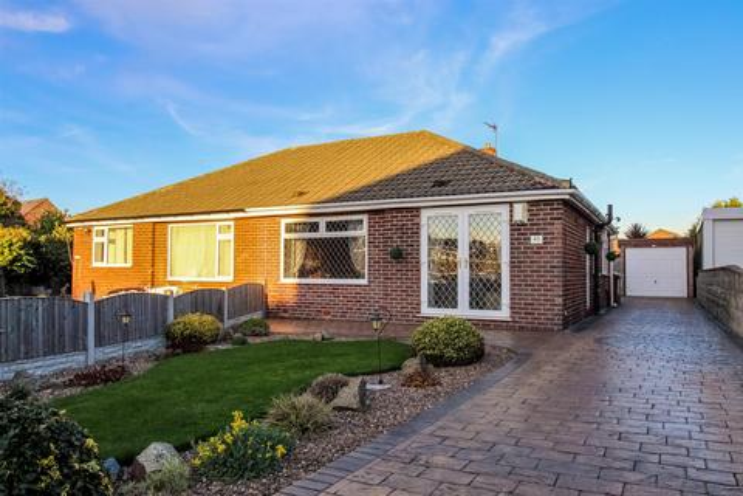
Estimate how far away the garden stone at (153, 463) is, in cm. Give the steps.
Edges: (130, 474), (178, 451)
Physical span ≈ 35.9 cm
Span in pixels = √((178 − 130)² + (474 − 451)²) = 53 px
Focal length ≈ 530 px
Depth = focal length × physical span / span in pixels = 530 × 35.9 / 53 = 359.0 cm
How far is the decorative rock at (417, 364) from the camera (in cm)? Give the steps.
Edges: (401, 370), (433, 367)
Physical span ≈ 40.6 cm
Span in pixels = √((433 − 401)² + (370 − 367)²) = 32 px
Depth = focal length × physical span / span in pixels = 530 × 40.6 / 32 = 672.4 cm
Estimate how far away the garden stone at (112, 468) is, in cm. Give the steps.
Edges: (106, 458), (117, 478)
Physical span ≈ 16.1 cm
Span in pixels = √((117 − 106)² + (478 − 458)²) = 23 px
Depth = focal length × physical span / span in pixels = 530 × 16.1 / 23 = 371.0 cm
